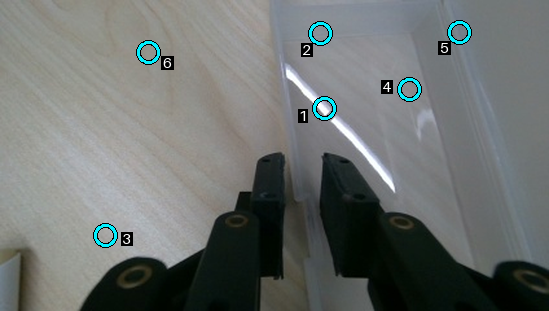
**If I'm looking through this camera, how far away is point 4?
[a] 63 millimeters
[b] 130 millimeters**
b

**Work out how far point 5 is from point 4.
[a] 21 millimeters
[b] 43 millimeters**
b

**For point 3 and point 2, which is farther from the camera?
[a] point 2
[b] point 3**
a

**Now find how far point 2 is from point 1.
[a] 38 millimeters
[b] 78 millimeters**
a

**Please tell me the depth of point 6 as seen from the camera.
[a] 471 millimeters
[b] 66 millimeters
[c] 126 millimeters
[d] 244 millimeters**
c

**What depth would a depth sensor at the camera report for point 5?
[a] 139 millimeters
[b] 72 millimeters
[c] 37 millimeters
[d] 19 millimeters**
a

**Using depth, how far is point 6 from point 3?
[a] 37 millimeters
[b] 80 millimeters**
b

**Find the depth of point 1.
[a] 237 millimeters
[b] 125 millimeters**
b

